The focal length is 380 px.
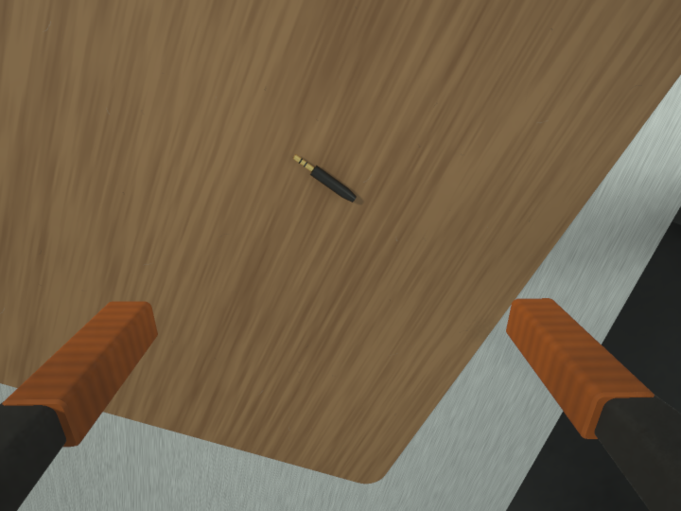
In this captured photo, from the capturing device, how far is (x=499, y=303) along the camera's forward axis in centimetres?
28.0

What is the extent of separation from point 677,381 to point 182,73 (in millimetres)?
1521

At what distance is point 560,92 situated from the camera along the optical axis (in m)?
0.223

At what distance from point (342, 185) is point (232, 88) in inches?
3.27

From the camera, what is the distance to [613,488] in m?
1.330

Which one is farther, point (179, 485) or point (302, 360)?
point (179, 485)

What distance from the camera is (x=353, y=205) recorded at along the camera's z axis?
245mm

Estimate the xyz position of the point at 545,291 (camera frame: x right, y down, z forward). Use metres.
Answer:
(0.152, 0.027, 0.281)

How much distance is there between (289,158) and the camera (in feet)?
0.757

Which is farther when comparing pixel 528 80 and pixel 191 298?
pixel 191 298

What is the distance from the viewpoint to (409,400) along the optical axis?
0.314 m

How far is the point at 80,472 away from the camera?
1.087 ft

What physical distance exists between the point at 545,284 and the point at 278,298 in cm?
19.5

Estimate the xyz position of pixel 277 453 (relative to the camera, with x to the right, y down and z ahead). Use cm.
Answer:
(-5.5, 17.3, 33.1)

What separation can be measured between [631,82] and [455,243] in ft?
0.448

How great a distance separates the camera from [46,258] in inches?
9.79

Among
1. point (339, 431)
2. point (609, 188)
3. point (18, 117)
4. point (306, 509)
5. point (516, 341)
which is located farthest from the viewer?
point (306, 509)
